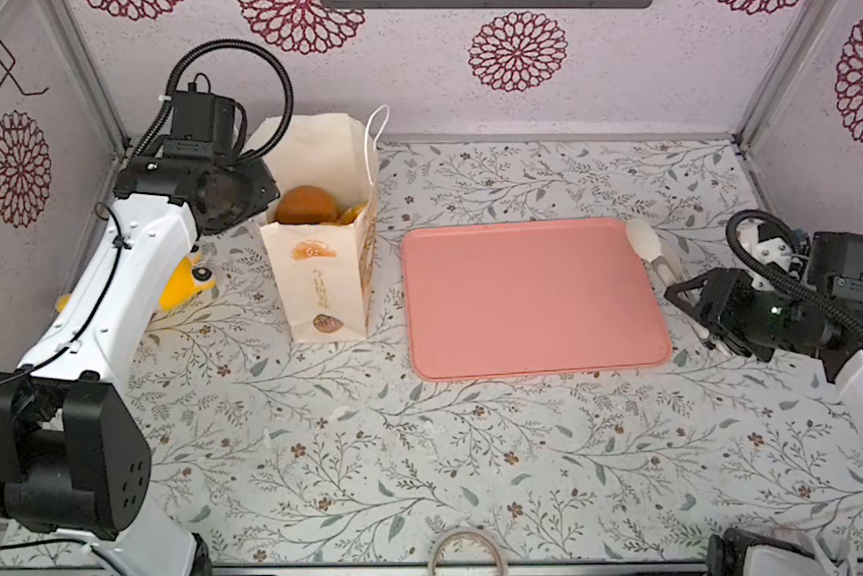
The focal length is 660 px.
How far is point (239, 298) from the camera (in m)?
1.027
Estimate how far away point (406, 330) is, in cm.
98.2
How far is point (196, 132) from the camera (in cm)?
65.1
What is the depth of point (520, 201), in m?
1.154
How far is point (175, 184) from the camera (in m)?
0.584
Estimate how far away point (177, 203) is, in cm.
56.9
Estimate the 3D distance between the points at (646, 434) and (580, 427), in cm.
8.9
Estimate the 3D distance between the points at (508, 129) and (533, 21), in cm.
23.4
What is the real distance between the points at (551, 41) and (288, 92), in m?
0.581
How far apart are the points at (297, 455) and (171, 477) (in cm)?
16.2
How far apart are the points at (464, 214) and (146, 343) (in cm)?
54.0
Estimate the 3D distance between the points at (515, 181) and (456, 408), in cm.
43.7
